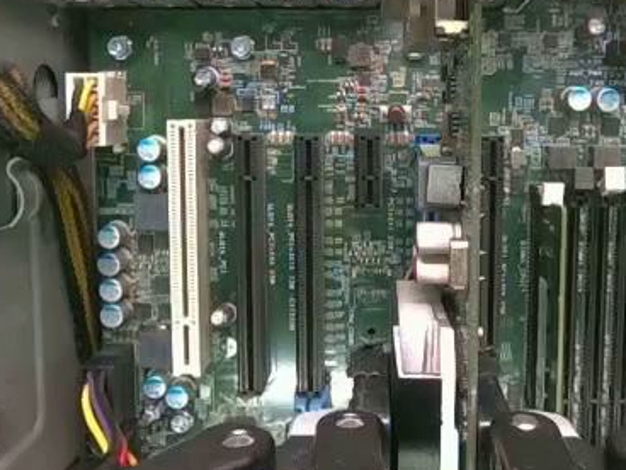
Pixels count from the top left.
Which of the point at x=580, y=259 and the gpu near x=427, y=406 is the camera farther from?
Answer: The point at x=580, y=259.
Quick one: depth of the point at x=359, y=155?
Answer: About 22.1 centimeters.
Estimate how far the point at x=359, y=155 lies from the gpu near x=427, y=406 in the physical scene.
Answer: About 11.4 centimeters.
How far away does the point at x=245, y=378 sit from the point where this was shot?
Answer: About 24.1 centimeters.
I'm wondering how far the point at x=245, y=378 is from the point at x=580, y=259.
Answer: About 12.3 centimeters.
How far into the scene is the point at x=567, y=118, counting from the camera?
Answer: About 22.0 centimeters.
